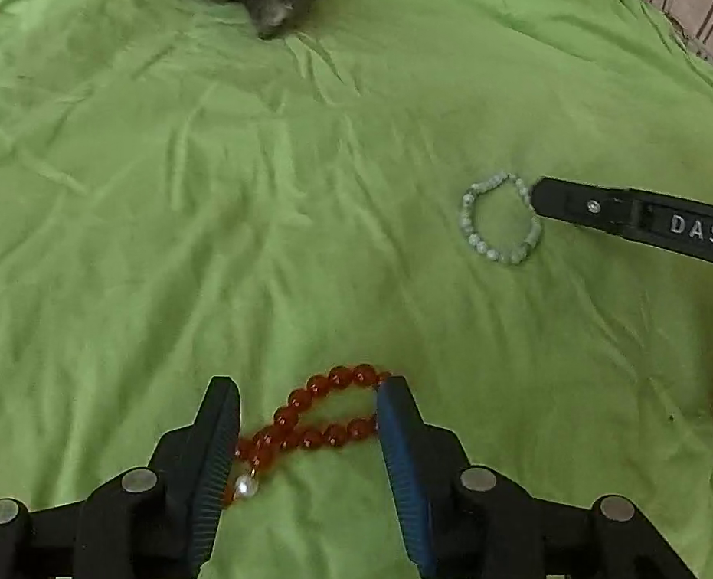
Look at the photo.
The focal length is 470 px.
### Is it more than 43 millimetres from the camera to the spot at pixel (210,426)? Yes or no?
Yes

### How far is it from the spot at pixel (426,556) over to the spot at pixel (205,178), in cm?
Around 17.6 centimetres

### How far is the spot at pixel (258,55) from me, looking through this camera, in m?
Around 0.254 metres

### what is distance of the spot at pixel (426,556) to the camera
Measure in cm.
Around 6.6 centimetres

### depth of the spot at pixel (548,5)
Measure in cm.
Around 35.4 centimetres

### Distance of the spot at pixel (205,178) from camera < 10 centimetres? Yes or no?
No

